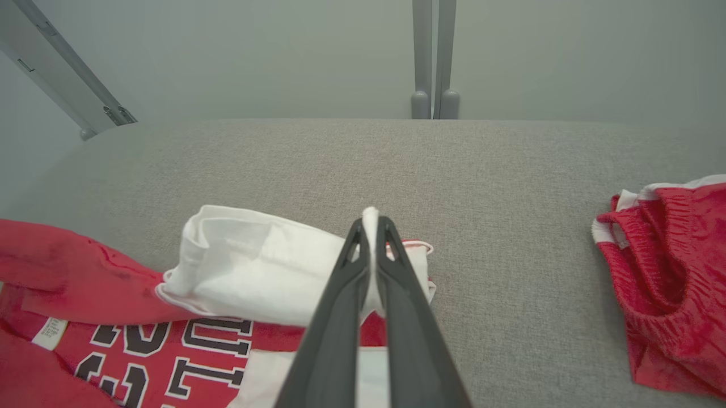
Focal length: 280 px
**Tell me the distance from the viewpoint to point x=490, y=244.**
approx. 23 cm

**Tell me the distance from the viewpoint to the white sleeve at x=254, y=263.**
approx. 12 cm

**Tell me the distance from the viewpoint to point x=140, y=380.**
approx. 21 cm

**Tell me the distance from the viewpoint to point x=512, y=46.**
approx. 52 cm

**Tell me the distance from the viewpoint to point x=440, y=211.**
approx. 26 cm

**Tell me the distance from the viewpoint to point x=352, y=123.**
approx. 40 cm

